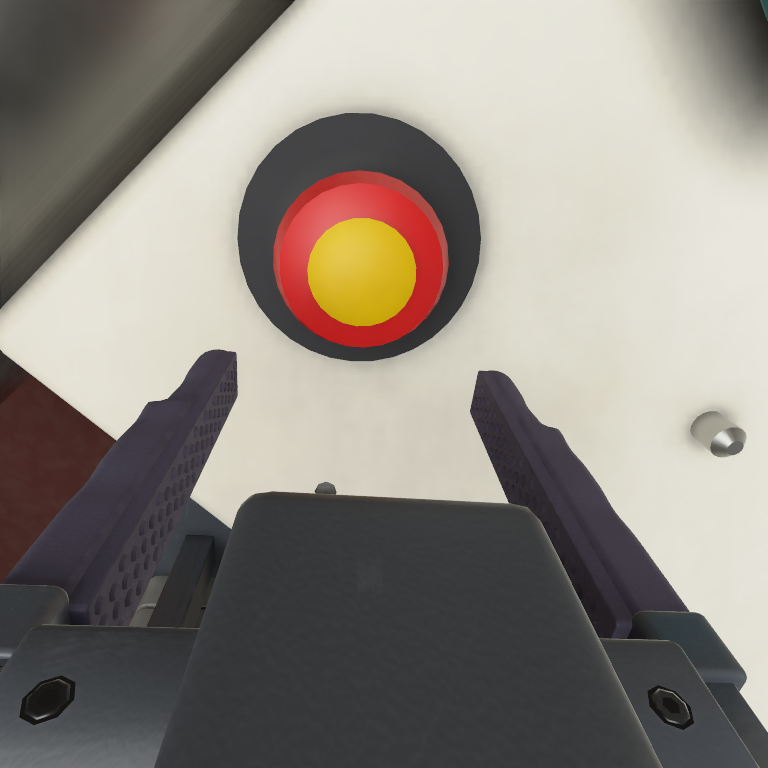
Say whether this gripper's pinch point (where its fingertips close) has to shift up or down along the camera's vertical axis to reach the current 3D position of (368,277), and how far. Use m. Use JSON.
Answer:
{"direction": "up", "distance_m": 0.042}

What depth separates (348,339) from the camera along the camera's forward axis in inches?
8.46

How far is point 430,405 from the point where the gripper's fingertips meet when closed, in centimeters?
13.7

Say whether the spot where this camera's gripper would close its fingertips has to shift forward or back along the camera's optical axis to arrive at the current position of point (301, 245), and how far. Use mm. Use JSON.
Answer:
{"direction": "forward", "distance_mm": 26}

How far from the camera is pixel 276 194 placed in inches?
8.67

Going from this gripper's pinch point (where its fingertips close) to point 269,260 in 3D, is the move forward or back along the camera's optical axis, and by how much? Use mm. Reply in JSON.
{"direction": "forward", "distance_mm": 62}

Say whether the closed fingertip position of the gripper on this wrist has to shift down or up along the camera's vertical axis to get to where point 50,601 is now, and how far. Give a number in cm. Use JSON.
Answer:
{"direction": "down", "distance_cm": 3.1}

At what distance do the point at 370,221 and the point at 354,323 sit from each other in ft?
0.137

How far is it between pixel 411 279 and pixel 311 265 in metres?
0.041

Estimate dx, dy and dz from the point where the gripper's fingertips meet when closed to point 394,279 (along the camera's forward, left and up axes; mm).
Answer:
(27, -13, 41)

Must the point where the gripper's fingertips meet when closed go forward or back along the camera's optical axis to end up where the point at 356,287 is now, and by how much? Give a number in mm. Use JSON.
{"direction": "forward", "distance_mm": 28}

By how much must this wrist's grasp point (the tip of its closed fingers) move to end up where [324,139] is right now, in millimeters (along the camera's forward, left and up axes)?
(46, 17, 107)

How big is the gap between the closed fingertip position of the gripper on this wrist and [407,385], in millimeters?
126

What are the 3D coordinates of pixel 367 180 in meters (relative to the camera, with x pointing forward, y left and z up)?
(0.191, 0.006, 0.079)

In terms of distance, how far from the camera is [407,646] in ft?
0.116

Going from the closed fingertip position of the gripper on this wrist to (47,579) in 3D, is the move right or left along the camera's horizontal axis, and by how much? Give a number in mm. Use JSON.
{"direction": "left", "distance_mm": 42}

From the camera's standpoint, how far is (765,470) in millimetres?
336

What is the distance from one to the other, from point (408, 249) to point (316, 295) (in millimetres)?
41

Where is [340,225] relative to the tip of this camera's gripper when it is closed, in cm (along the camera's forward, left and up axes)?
(2.0, 0.8, 6.1)

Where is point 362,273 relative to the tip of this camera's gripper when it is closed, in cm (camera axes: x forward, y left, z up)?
(2.5, 0.0, 4.3)
